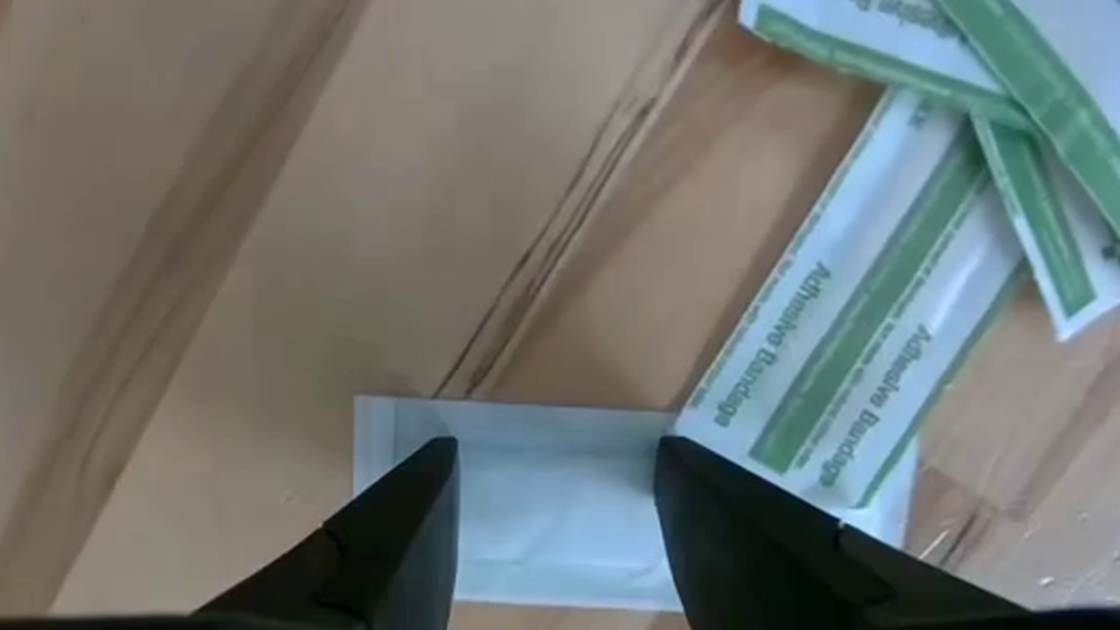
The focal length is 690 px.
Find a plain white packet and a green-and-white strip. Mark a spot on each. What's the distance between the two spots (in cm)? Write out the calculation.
Plain white packet: at (533, 520), depth ≈ 11.4 cm
Green-and-white strip: at (831, 367), depth ≈ 11.7 cm
Offset in the image plane ≈ 5.6 cm
Depth offset = 11.7 − 11.4 = 0.3 cm
Total distance = √(offset in the image plane² + depth offset²) = √(5.6² + 0.3²) = 5.6 cm
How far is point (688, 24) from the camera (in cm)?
10.9
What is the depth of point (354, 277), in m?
0.116
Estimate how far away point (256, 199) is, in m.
0.114
